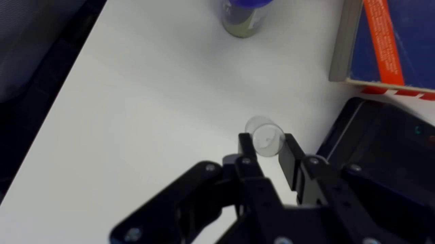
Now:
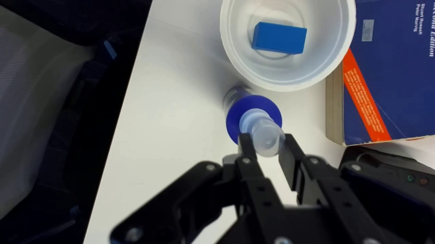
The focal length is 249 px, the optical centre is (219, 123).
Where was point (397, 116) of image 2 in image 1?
[417, 58]
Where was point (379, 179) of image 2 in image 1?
on the gripper
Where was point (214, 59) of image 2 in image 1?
out of view
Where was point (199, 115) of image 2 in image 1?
[192, 19]
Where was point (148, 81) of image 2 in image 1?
out of view
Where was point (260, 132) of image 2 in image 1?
moved
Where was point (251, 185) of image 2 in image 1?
on the gripper
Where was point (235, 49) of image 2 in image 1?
out of view
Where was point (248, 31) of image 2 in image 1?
out of view
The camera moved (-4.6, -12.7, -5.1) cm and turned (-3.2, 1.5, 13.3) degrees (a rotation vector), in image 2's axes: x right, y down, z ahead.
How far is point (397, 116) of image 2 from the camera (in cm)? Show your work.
In image 1: (417, 58)
Lens distortion: small
Without the rotation = (417, 58) rotated by (3.2, -1.5, -13.3) degrees = (389, 1)
Parallax in y = 1 − 116 = -115 px
Pixels from centre = 1 − 123 = -122 px
Depth = (focal length × move down − pixels from centre × move ahead) ÷ parallax = (249 × (-12.7) − (-122) × (-5.1)) ÷ (-115) = (-3162.3 − 622.2) ÷ (-115) = -3784.5 ÷ (-115) = 32.9 cm
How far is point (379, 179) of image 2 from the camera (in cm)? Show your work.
In image 1: it moves with the camera, so can't triangulate
Depth ≈ 11.0 cm
